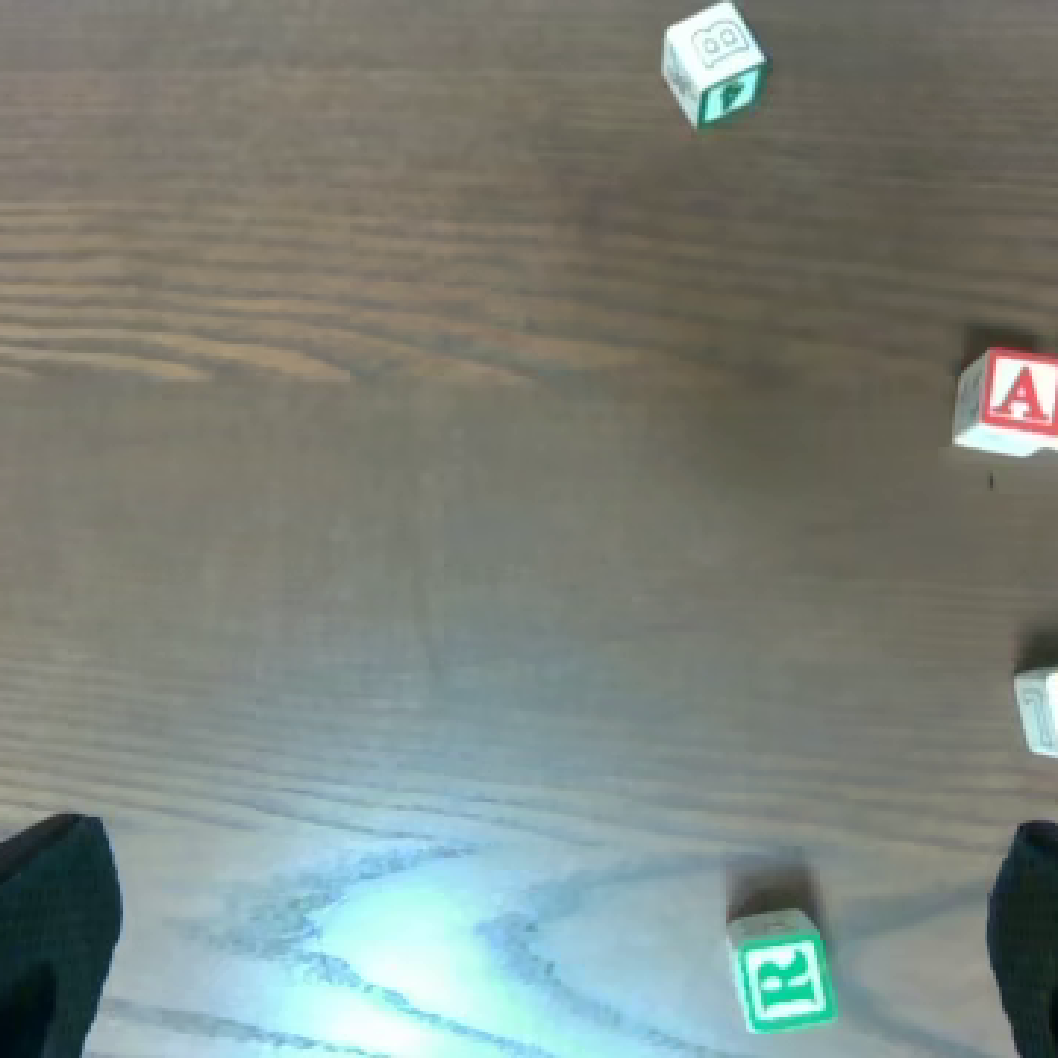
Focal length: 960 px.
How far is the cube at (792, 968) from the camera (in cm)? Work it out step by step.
Physical size ≈ 3.0 cm
Endpoints: (738, 978), (828, 963)
Size in pixels = √((828 − 738)² + (978 − 963)²) = 91 px
Depth = focal length × physical size ÷ size in pixels = 960 × 3.0 ÷ 91 = 31.6 cm
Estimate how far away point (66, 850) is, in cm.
8.7
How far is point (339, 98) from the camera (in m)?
0.412
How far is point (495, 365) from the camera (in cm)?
39.0
